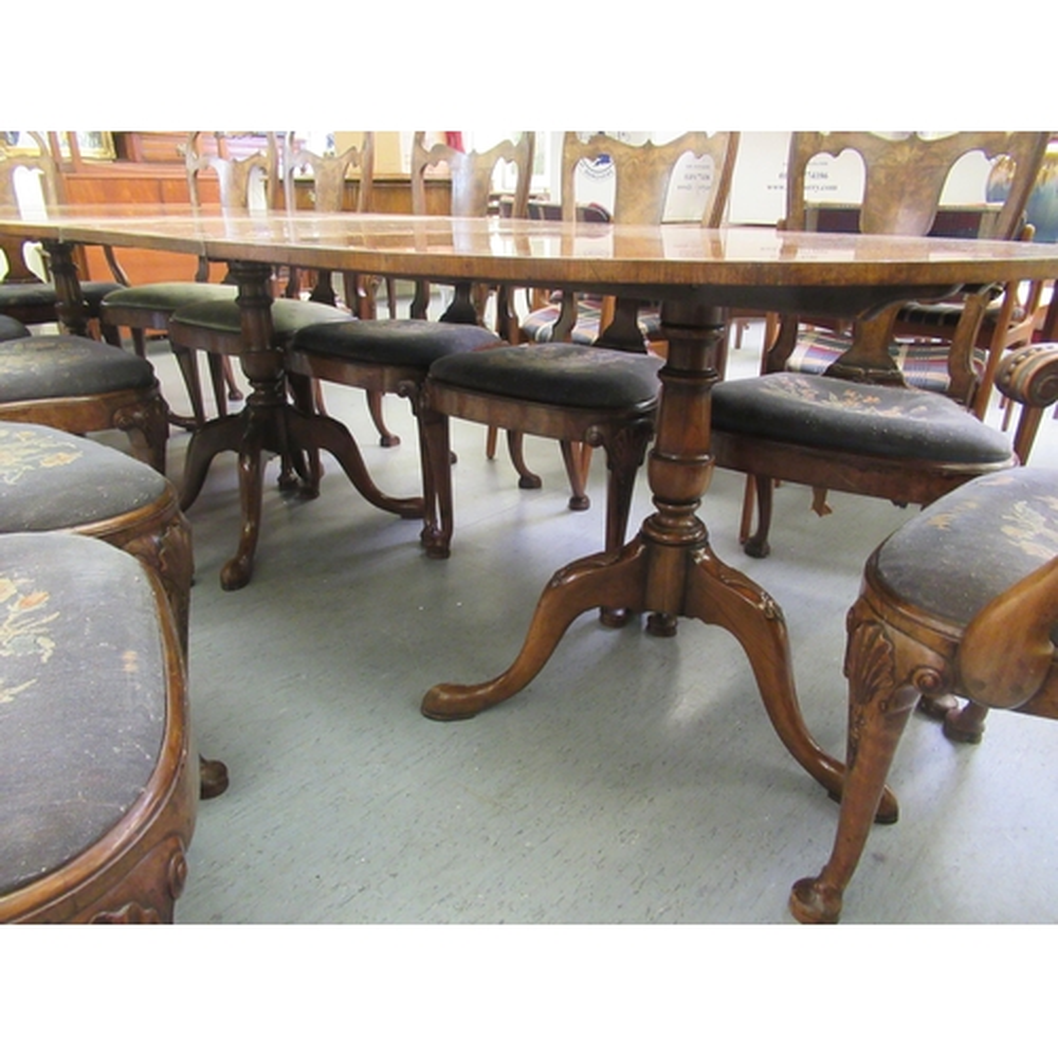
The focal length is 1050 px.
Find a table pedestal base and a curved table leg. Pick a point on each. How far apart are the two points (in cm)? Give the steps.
Table pedestal base: pixel (697, 604), depth ≈ 150.7 cm
Curved table leg: pixel (764, 661), depth ≈ 143.4 cm
Difference in the image plane ≈ 10.9 cm
Depth difference = 150.7 - 143.4 = 7.3 cm
Straight-line distance = √(difference in the image plane² + depth difference²) = √(10.9² + 7.3²) = 13.1 cm
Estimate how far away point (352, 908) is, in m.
1.235
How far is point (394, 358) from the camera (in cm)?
191.6
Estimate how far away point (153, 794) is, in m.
0.815
